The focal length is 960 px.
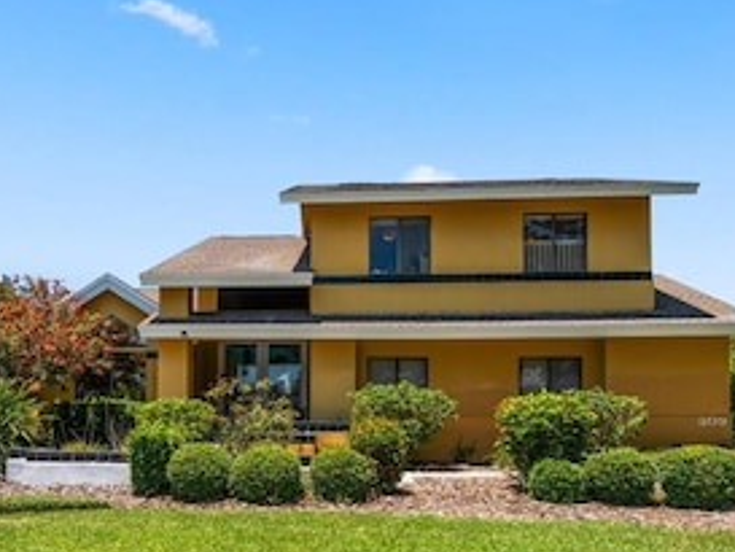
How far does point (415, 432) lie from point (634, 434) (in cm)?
576

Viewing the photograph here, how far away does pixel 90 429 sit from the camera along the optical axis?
67.4 feet

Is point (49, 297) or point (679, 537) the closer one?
point (679, 537)

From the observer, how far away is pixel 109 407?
20739 millimetres

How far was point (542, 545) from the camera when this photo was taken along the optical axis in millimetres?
11411

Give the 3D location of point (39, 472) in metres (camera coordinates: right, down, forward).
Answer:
(-5.91, 3.52, 16.51)

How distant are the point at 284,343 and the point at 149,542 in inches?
434

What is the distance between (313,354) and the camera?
21.3 metres

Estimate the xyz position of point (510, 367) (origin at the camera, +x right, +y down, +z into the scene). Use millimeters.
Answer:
(3110, 2072, 21561)

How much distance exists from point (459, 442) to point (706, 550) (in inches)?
379

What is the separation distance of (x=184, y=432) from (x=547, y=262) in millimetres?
9934

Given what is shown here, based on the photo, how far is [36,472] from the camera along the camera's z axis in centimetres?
1652

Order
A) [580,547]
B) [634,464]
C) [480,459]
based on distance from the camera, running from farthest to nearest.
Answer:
1. [480,459]
2. [634,464]
3. [580,547]

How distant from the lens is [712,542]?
38.8 feet

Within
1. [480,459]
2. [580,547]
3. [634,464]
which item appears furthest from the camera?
[480,459]

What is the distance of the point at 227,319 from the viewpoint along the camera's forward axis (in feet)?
70.2

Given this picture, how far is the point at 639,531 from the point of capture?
1242 centimetres

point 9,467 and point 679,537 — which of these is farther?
point 9,467

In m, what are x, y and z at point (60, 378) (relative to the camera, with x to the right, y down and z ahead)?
(-7.07, 2.35, 21.42)

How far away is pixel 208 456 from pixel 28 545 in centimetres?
426

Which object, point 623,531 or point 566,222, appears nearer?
point 623,531

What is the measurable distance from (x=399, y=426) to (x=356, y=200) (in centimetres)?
737

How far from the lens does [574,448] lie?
15774mm
